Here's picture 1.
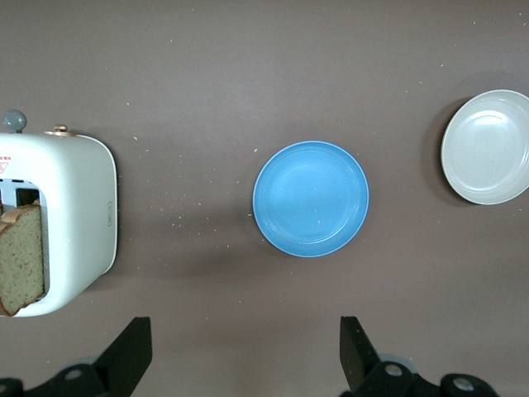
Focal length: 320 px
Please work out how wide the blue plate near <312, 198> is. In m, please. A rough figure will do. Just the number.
0.20
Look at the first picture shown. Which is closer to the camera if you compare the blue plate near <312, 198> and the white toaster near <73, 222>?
white toaster
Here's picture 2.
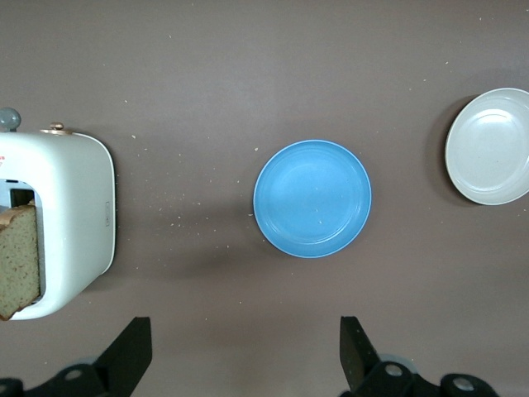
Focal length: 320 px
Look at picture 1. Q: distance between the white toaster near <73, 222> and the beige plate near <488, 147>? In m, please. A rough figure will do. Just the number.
0.67
